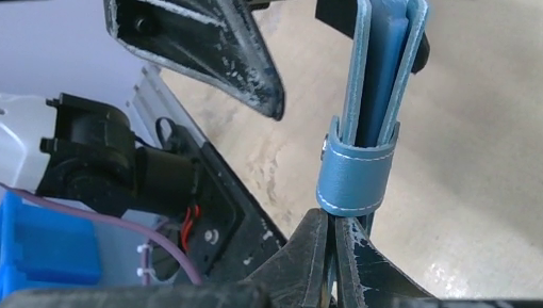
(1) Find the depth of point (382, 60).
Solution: I'd say 4.6 inches.
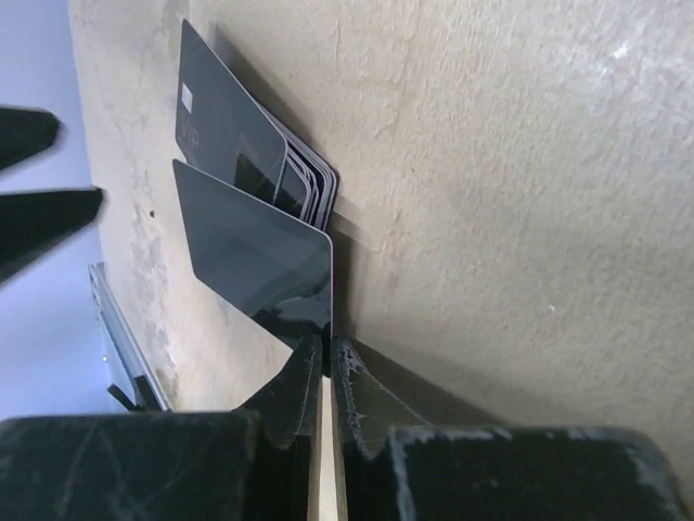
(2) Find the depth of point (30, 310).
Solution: I'd say 21.7 inches.
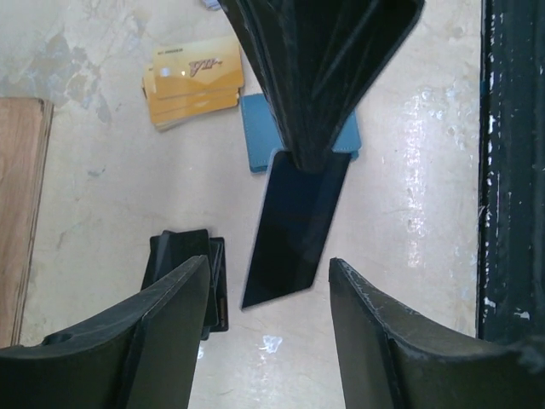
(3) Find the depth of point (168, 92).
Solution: I'd say 14.1 inches.
